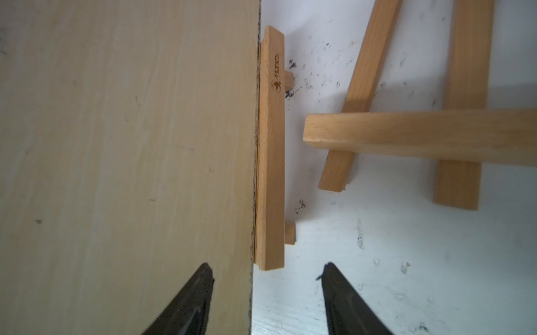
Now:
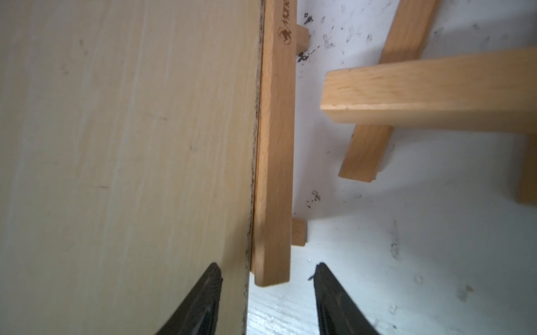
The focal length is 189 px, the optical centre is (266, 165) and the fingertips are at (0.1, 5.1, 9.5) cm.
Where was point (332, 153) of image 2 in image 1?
[313, 170]
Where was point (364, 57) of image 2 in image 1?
[334, 99]
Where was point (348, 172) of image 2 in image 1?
[324, 185]
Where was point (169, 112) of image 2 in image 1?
[194, 144]
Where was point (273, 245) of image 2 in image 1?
[271, 241]
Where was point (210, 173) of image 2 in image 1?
[225, 188]
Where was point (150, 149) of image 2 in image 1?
[184, 172]
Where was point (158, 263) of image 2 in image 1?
[190, 255]
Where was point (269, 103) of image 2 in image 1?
[266, 136]
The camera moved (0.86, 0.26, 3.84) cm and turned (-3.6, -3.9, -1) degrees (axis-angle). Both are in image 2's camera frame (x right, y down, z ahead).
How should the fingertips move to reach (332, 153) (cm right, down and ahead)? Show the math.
Match in image 1: (313, 170)
Lens distortion: small
With the camera's turn undone = (313, 170) rotated by (3.6, 3.9, 1) degrees = (327, 159)
Disparity in y = 159 - 153 = 6 px, too small to triangulate
Estimated depth ≈ 14.3 cm
Right of the camera = (x - centre x) · depth / focal length = (332 - 266) · 14.3 / 189 = 5.0 cm
Down from the camera = (y - centre y) · depth / focal length = (153 - 165) · 14.3 / 189 = -0.9 cm
Offset = (right, down, depth) - fingertips = (5.0, -0.9, 14.3) - (0.1, 5.1, 9.5) = (4.9, -6.0, 4.8) cm
Would the fingertips close on that exact spot? no
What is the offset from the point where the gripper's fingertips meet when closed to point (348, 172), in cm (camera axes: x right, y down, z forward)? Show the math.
Match in image 1: (324, 185)
Lens distortion: small
With the camera's turn undone = (324, 185) rotated by (3.6, 3.9, 1) degrees = (338, 175)
Disparity in x = 338 - 348 = -10 px
Pixels from centre = 338 - 266 = 72 px
Depth = (focal length · move right - pixels from centre · move ahead) / disparity = (189 · 0.86 - 72 · 3.84) / (-10) = (162.54 - 276.48) / (-10) = -113.94 / (-10) = 11.4 cm
Right of the camera = (x - centre x) · depth / focal length = (348 - 266) · 11.4 / 189 = 4.9 cm
Down from the camera = (y - centre y) · depth / focal length = (172 - 165) · 11.4 / 189 = 0.4 cm
Offset = (right, down, depth) - fingertips = (4.9, 0.4, 11.4) - (0.1, 5.1, 9.5) = (4.8, -4.7, 1.9) cm
Would the fingertips close on that exact spot? no
